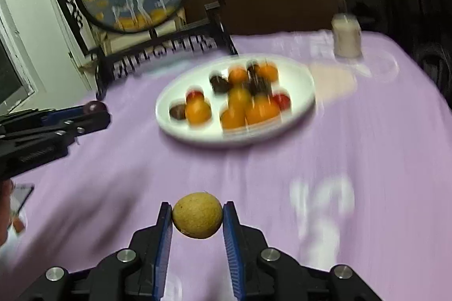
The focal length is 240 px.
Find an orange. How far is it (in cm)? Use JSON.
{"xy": [197, 110], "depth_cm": 34.7}
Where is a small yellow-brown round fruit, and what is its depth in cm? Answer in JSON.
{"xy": [197, 215], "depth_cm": 11.4}
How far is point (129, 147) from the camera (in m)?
0.382
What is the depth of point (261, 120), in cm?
28.9
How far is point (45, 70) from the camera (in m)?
1.213
